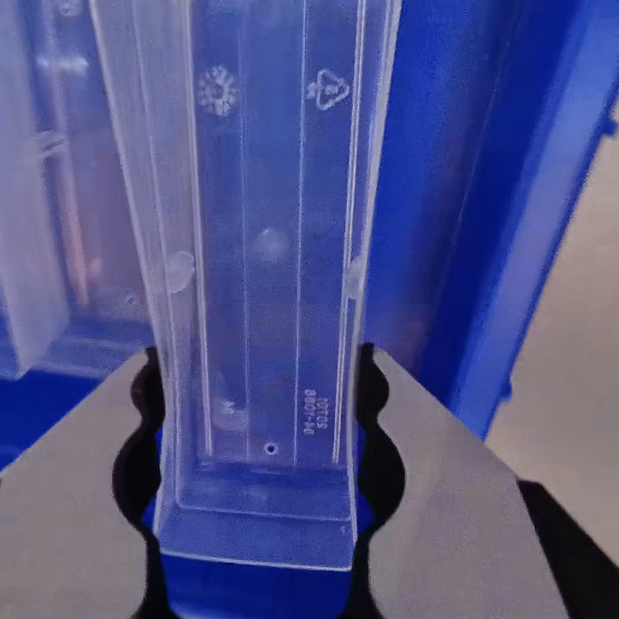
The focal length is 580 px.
[request] depth of the blue bin at pixel 534,144
A) 3.2 in
B) 6.1 in
[reply] B
[request] Depth to the spot at pixel 454,19, please.
A) 14.8 in
B) 7.4 in
[reply] B
[request] Say how much deeper the spot at pixel 203,59 sits than the spot at pixel 387,454.
A) 0.9 in
B) 1.4 in
[reply] A
[request] Can you tell how far the spot at pixel 20,263 is from the camera?
A) 3.9 in
B) 8.0 in
[reply] B
